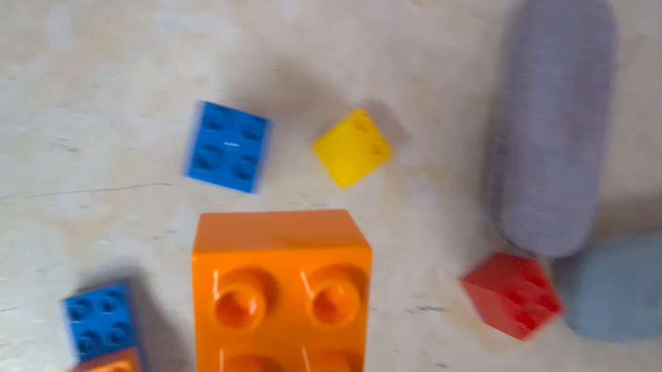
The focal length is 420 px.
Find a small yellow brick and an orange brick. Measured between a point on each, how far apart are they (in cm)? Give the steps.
Small yellow brick: pixel (353, 149), depth ≈ 24.3 cm
Orange brick: pixel (281, 268), depth ≈ 7.8 cm
Difference across the image ≈ 5.4 cm
Depth difference = 24.3 − 7.8 = 16.5 cm
Straight-line distance = √(difference across the image² + depth difference²) = √(5.4² + 16.5²) = 17.4 cm
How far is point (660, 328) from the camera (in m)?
0.266
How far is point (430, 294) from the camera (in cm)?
27.6
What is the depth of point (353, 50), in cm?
27.6
